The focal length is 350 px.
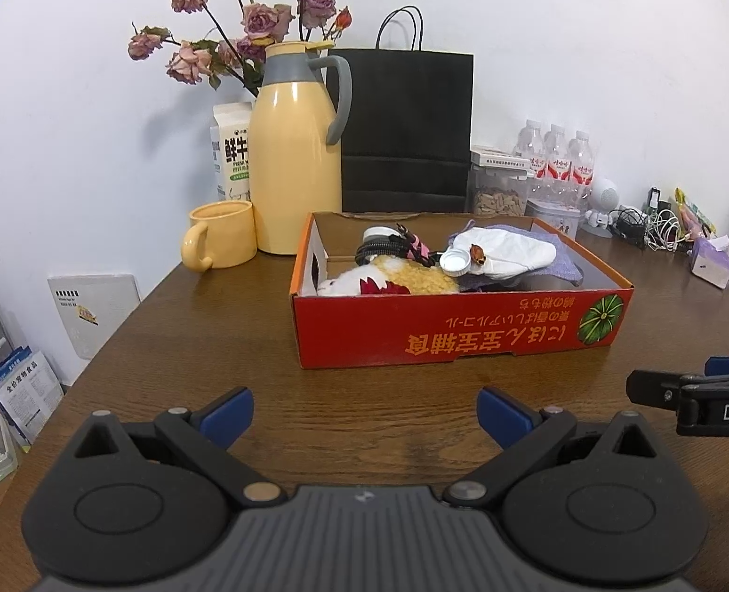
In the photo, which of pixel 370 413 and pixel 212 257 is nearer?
pixel 370 413

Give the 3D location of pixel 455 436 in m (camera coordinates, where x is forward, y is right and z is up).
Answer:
(0.228, 0.064, -0.099)

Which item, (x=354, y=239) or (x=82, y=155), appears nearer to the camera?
(x=354, y=239)

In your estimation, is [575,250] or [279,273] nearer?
[575,250]

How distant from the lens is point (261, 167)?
45.4 cm

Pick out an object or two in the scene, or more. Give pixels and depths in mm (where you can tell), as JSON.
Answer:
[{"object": "yellow thermos jug", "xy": [295, 158], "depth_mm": 444}, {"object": "yellow mug", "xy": [222, 236], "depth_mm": 451}, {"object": "plush chicken", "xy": [401, 278]}, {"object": "white cloth", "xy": [505, 254], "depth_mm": 324}, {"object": "black paper bag", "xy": [406, 134], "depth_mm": 563}, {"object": "milk carton", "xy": [233, 148], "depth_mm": 510}]

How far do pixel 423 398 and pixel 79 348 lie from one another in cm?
128.1

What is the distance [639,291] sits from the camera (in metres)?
0.430

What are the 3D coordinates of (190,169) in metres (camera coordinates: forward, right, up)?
(0.693, -0.395, 0.290)

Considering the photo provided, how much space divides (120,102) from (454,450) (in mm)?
946

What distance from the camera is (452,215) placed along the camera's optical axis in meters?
0.466

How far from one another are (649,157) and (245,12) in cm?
94.7

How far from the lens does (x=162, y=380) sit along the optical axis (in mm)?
270

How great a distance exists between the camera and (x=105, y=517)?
4.0 centimetres

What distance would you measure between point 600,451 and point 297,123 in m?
0.472

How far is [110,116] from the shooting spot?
0.613 meters

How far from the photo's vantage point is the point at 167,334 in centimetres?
33.3

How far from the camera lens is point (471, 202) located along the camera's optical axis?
2.045ft
